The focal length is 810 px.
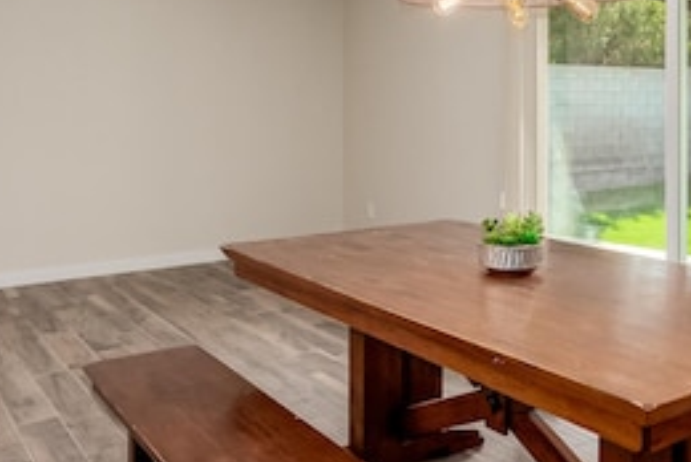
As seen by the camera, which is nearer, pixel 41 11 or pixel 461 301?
pixel 461 301

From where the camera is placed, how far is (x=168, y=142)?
6518 mm

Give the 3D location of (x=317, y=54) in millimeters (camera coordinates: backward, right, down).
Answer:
(-7005, -230, -1557)

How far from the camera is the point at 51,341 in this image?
15.6 ft

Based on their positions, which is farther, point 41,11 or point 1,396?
point 41,11

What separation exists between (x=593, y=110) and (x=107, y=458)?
10.5ft

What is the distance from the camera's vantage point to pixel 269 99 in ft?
22.6

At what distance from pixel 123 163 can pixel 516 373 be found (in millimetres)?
5152

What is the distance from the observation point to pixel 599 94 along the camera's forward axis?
4712mm

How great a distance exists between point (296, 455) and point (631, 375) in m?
0.94

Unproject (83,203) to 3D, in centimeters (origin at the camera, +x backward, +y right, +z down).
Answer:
(-628, -186, -25)

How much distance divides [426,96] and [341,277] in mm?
3760

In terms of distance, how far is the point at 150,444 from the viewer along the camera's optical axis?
2.31 meters

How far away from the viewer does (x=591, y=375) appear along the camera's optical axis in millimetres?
1551

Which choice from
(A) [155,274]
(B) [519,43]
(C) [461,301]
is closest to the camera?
(C) [461,301]

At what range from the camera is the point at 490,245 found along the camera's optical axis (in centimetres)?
255

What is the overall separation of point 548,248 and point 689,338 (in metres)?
1.15

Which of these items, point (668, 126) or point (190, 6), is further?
point (190, 6)

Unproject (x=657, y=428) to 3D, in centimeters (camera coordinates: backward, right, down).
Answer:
(-142, 55, 34)

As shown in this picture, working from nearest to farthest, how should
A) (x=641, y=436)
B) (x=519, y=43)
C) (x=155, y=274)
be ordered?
(x=641, y=436) < (x=519, y=43) < (x=155, y=274)

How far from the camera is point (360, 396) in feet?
10.1

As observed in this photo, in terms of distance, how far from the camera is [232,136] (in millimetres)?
6768

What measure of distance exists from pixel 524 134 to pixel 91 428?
2965 millimetres
